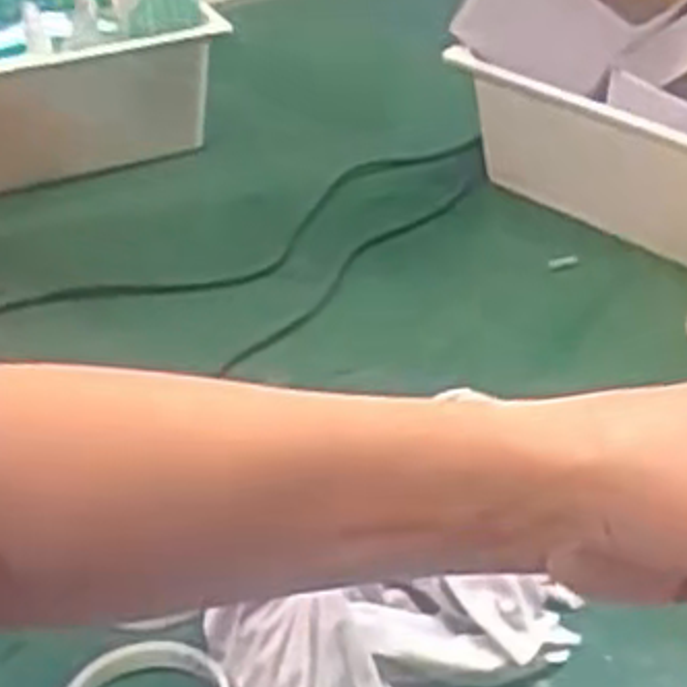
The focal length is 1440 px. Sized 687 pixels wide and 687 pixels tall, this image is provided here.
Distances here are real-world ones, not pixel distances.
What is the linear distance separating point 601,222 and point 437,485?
2.609 feet

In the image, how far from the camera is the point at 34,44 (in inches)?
50.19

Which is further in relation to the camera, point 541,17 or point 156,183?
point 156,183

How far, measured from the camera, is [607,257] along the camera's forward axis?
1.098m

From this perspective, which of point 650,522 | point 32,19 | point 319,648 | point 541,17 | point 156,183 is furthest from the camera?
point 32,19

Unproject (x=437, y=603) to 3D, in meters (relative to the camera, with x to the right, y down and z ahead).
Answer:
(0.049, 0.134, 0.743)

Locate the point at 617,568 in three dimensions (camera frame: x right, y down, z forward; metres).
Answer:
(0.066, 0.054, 0.343)

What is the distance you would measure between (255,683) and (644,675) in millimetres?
200

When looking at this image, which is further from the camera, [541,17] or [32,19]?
[32,19]

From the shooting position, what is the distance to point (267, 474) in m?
0.366

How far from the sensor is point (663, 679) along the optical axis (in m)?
0.732

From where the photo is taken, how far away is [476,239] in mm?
1128

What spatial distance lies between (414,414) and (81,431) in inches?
3.75

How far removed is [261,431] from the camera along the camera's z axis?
1.216 ft

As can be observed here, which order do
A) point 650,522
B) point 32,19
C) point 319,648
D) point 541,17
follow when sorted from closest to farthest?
point 650,522 → point 319,648 → point 541,17 → point 32,19

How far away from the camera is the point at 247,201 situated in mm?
1142

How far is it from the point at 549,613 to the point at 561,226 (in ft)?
1.440

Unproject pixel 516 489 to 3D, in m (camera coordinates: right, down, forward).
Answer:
(0.040, 0.034, 0.334)

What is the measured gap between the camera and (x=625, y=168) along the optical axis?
107.4 centimetres

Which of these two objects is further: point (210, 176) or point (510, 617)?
point (210, 176)

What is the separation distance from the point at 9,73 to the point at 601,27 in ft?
1.677

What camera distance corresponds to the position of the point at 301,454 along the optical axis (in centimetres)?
36.3

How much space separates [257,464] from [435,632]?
0.394 metres
